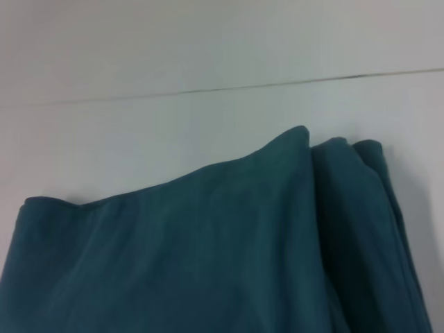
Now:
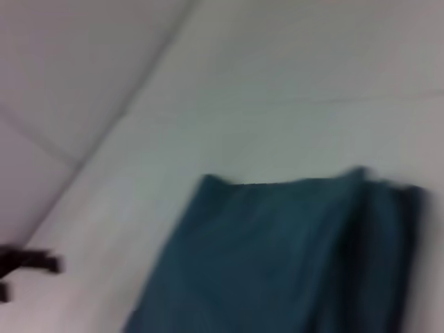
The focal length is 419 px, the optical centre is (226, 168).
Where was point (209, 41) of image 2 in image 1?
out of view
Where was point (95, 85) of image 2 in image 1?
out of view
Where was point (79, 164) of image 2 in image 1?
out of view
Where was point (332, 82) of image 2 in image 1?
[162, 66]
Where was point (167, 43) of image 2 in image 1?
out of view
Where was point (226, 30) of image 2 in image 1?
out of view
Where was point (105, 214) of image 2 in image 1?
out of view
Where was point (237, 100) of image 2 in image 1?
[27, 94]
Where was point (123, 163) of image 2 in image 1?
out of view
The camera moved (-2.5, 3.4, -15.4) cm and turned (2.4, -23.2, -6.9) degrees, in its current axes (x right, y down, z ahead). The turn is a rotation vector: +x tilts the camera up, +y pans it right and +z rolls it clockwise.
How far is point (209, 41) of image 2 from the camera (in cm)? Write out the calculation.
Match in image 1: out of view, so can't triangulate
Depth by eye ≈ 90.7 cm
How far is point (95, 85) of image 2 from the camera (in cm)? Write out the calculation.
Match in image 1: out of view, so can't triangulate
Depth by eye ≈ 89.9 cm
